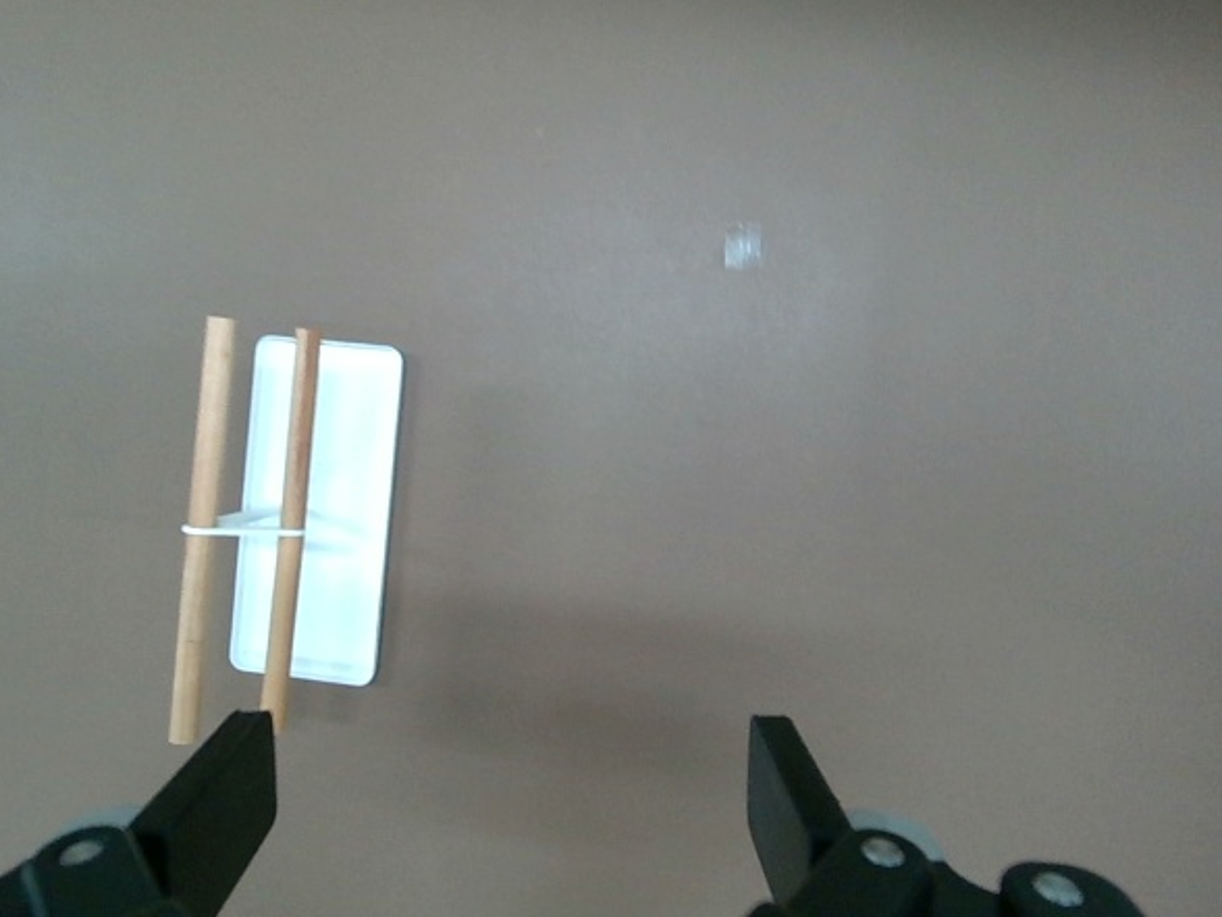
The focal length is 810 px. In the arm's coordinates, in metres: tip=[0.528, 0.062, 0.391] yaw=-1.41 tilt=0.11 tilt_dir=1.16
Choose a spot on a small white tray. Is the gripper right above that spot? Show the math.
Small white tray: at (343, 562)
Where the gripper would land: (603, 499)
Gap right in the picture ≈ -0.183 m
Gap up in the picture ≈ -0.041 m
Picture right, in the arm's axes = (cos(yaw), sin(yaw)) = (cos(-1.41), sin(-1.41)) = (0.160, -0.987)
Picture up, in the arm's axes = (-sin(yaw), cos(yaw)) = (0.987, 0.160)
Move = gap right × picture right + gap up × picture up = -0.183 × (0.160, -0.987) + (-0.041) × (0.987, 0.160) = (-0.070, 0.174) m
New position = tip + move = (0.528, 0.062) + (-0.070, 0.174) = (0.458, 0.236) m
Length of the move = √((-0.070)² + 0.174²) = 0.188 m
Lined up (within 0.02 m)? 0.188 ≥ 0.02, so no
